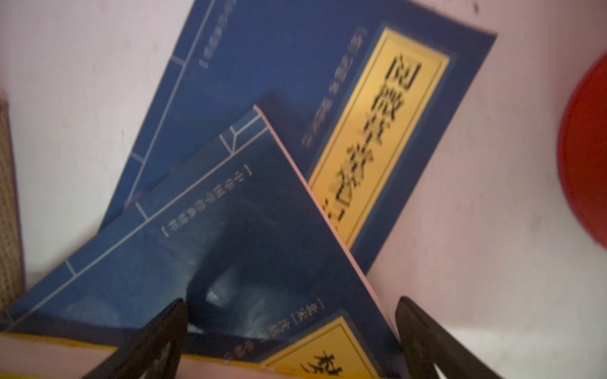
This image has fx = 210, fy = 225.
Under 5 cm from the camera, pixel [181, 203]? No
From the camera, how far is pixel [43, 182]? About 12 cm
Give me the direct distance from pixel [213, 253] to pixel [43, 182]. About 11 cm
